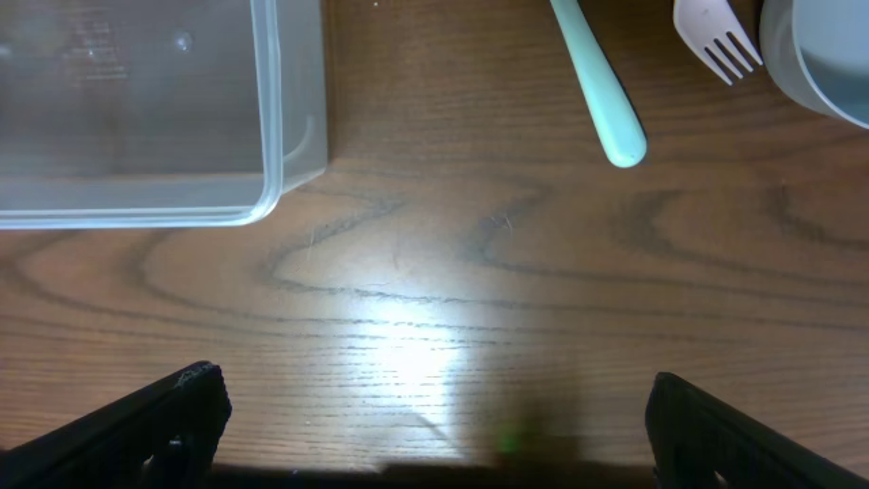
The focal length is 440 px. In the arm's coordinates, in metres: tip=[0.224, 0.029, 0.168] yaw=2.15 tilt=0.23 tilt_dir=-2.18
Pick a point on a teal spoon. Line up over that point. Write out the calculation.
Teal spoon: pixel (614, 116)
Spot straight below the gripper: (457, 237)
Error right in the picture ≈ 0.084 m
Error up in the picture ≈ 0.072 m
Picture right, in the arm's axes = (cos(yaw), sin(yaw)) = (cos(2.15), sin(2.15)) = (-0.547, 0.837)
Picture up, in the arm's axes = (-sin(yaw), cos(yaw)) = (-0.837, -0.547)
Move = error right · picture right + error up · picture up = 0.084 · (-0.547, 0.837) + 0.072 · (-0.837, -0.547) = (-0.106, 0.031) m
Target = tip + move = (0.224, 0.029) + (-0.106, 0.031) = (0.118, 0.060) m
Length of the move = √((-0.106)² + 0.031²) = 0.110 m
Lined up to begin with (within 0.02 m)? 0.110 ≥ 0.02, so no
